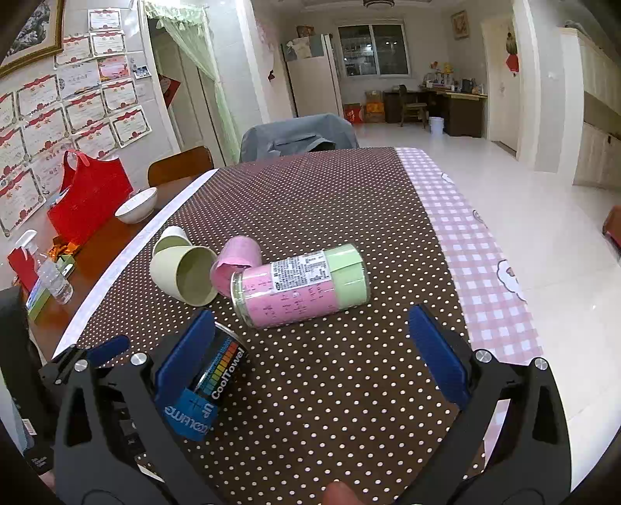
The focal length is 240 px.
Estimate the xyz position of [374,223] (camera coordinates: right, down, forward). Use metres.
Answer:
(0.100, -0.029, 0.373)

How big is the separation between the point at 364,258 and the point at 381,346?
13.0cm

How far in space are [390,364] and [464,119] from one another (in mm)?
3994

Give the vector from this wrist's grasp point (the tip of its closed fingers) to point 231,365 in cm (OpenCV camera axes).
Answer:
(-7.1, 7.2, 5.2)

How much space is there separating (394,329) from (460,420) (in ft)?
0.64

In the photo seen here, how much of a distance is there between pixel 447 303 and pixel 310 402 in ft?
0.58

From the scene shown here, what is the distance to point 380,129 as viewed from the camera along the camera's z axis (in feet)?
11.88

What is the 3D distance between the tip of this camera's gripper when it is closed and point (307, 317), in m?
0.11

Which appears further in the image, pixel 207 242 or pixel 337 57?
pixel 337 57

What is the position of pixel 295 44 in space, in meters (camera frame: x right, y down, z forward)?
(-0.240, -2.961, 2.723)

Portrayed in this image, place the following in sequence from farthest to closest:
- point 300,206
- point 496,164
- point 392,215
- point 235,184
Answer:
point 496,164
point 235,184
point 300,206
point 392,215

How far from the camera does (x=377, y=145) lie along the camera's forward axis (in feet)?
9.64

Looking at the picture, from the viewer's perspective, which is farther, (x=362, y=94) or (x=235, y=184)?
(x=362, y=94)

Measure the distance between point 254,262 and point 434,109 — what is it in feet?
14.74

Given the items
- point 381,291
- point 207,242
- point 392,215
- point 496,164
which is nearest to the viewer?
point 381,291

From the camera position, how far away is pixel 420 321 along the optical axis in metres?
0.10

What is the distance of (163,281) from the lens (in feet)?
0.88

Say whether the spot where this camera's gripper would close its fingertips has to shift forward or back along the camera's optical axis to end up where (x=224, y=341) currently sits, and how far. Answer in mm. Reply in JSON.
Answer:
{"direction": "forward", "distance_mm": 59}

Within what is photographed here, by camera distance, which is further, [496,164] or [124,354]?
[496,164]

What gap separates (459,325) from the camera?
205mm

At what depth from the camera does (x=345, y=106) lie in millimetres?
4115

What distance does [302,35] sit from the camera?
275.7 cm

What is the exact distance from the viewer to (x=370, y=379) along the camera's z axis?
0.19 metres

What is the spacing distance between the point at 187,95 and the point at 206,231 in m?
2.24

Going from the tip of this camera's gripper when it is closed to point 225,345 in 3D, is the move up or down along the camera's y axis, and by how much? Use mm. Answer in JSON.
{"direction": "down", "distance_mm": 55}

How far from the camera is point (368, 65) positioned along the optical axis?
3709 mm

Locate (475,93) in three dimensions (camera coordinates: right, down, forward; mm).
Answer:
(2512, -2256, 2506)
